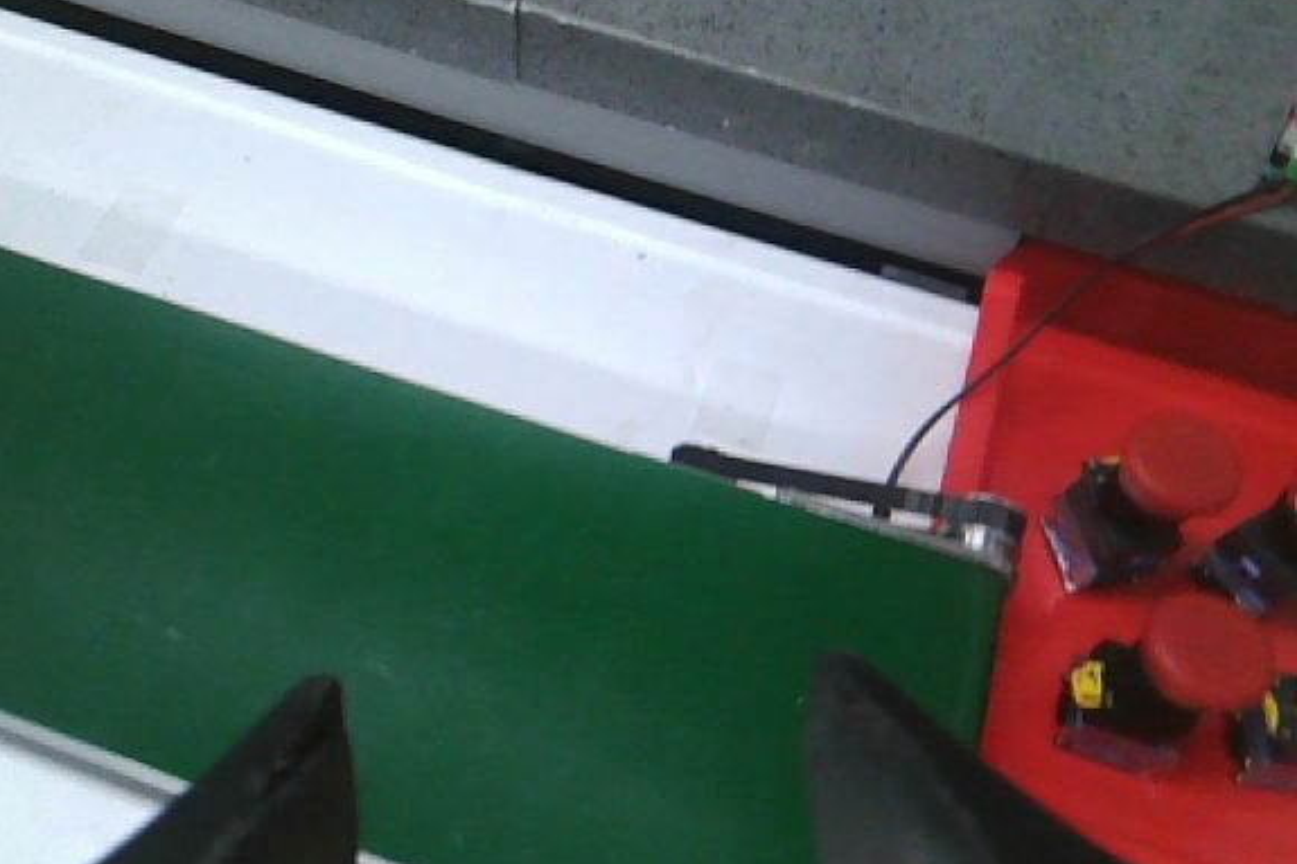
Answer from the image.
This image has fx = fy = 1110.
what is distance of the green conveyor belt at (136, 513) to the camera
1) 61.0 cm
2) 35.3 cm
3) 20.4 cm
2
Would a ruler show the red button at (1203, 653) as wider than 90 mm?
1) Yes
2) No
2
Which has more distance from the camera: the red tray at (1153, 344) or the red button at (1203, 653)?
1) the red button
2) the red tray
2
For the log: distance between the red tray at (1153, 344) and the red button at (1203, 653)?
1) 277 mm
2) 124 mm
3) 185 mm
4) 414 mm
3
